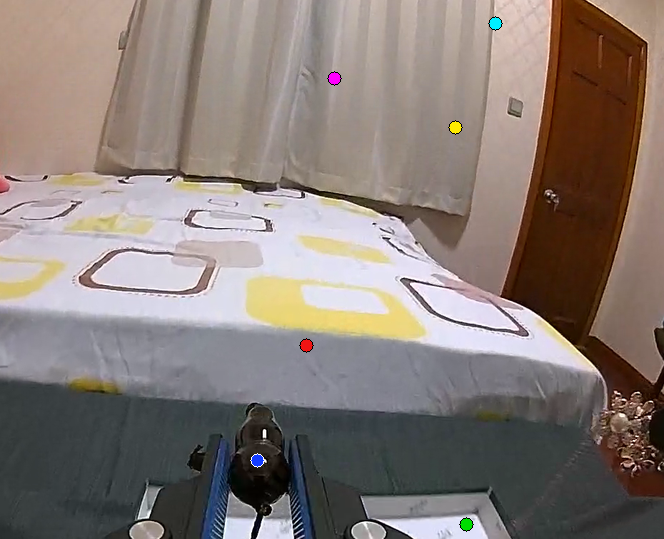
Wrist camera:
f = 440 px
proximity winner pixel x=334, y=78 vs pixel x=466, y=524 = pixel x=466, y=524
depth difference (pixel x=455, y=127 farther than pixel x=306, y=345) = 53.8 inches
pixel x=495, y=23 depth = 72.8 inches
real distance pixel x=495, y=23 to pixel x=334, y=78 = 36.6 inches
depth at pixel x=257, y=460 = 4.0 inches
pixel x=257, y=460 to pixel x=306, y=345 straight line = 17.9 inches
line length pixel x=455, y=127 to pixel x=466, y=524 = 72.9 inches
